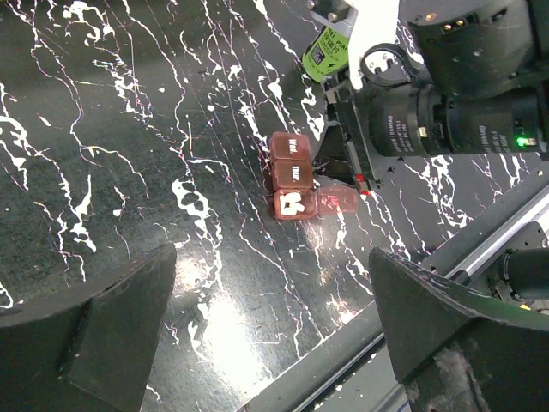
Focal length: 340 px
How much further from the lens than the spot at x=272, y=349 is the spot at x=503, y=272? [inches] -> Along the optical axis, the spot at x=503, y=272 is offset behind the spot at x=272, y=349 by 4.9 inches.
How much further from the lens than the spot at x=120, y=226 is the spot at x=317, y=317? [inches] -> Along the optical axis, the spot at x=317, y=317 is offset behind the spot at x=120, y=226 by 2.0 inches.
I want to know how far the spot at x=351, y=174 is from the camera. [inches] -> The distance between the lens and the spot at x=351, y=174 is 11.7 inches.
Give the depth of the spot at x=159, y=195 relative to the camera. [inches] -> The spot at x=159, y=195 appears at a camera distance of 11.6 inches.
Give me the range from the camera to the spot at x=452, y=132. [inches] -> From the viewpoint of this photo, the spot at x=452, y=132 is 8.2 inches away.
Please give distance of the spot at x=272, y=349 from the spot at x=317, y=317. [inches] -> From the spot at x=272, y=349 to the spot at x=317, y=317 it is 2.2 inches.
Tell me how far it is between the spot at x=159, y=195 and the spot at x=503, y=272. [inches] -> The 3D distance between the spot at x=159, y=195 and the spot at x=503, y=272 comes to 16.9 inches.
